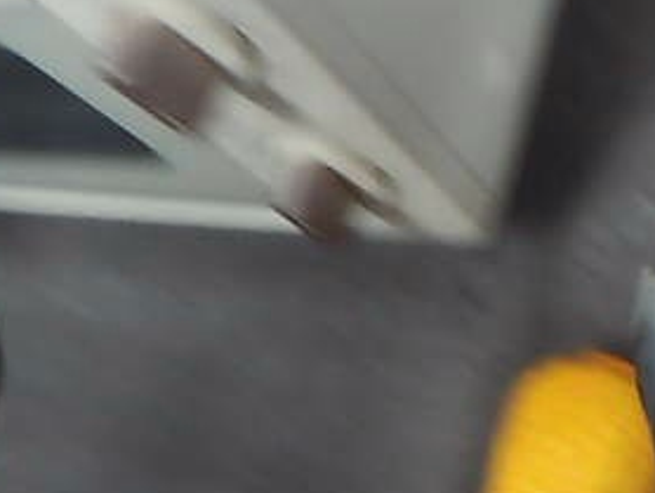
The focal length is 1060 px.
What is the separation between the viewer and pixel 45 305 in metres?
0.452

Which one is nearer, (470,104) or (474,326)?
(470,104)

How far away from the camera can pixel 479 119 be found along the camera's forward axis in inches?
12.16

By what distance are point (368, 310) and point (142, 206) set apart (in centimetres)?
9.7

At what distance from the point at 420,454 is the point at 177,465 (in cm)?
9.3

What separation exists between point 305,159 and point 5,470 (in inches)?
8.32

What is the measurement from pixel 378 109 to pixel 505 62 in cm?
7.7

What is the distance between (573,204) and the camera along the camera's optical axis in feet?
1.163

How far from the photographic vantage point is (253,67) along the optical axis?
245 mm

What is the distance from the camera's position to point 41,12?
252 millimetres

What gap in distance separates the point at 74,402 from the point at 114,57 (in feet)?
0.730

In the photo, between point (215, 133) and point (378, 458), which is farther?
point (378, 458)

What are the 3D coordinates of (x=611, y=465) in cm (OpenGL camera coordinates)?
(7.3, -5.6, -28.2)

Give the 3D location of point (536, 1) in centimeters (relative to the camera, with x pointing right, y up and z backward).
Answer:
(6.7, 7.9, -33.7)

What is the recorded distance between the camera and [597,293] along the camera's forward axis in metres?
0.339

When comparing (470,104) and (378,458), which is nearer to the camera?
(470,104)

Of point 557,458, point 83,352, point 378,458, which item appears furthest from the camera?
point 83,352

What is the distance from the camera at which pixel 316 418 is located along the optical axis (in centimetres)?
37.1

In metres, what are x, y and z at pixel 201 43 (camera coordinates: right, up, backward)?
(-0.029, 0.046, -0.238)

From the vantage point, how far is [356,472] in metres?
0.356

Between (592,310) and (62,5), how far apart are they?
18.8cm

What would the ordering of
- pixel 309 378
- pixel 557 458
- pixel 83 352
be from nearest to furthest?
1. pixel 557 458
2. pixel 309 378
3. pixel 83 352

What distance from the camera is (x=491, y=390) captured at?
345mm
